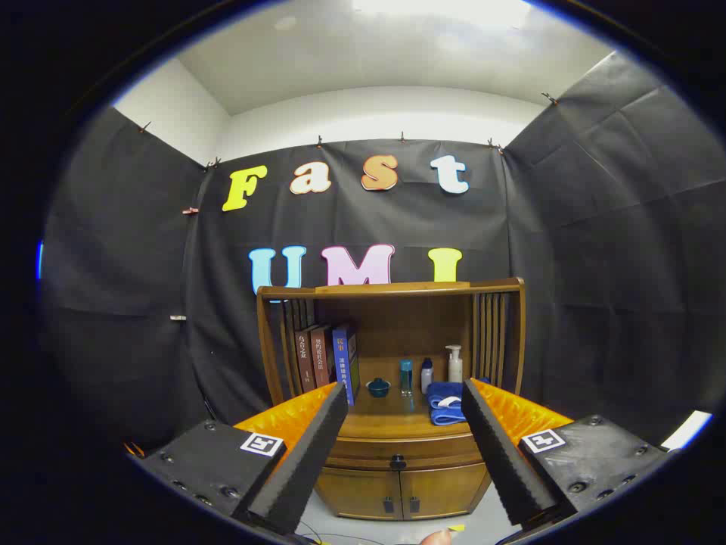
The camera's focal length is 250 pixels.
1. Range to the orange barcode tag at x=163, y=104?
no orange barcode tag visible
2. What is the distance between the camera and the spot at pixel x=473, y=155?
1.25 m
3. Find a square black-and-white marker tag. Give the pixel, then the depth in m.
x=261, y=443, 0.06 m
